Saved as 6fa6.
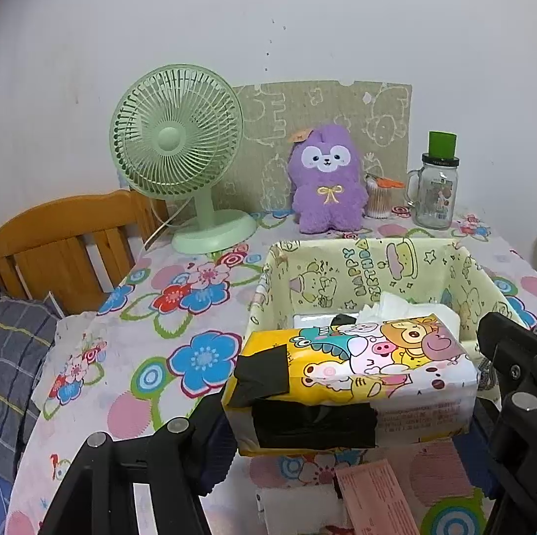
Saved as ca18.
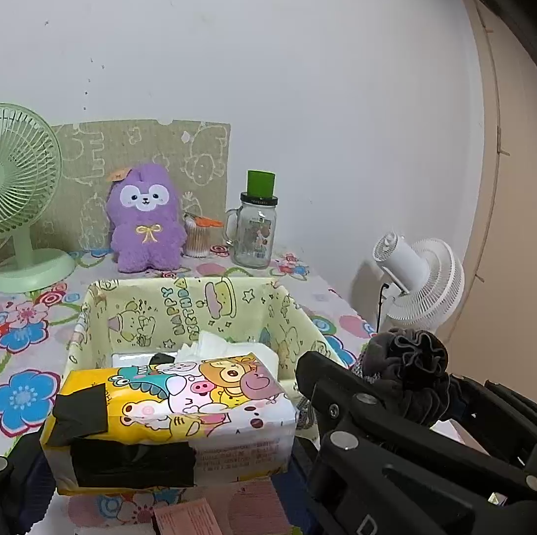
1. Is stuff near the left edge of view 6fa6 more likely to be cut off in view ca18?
Yes.
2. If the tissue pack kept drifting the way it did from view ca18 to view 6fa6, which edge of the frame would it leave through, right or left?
Right.
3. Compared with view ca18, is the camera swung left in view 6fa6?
Yes.
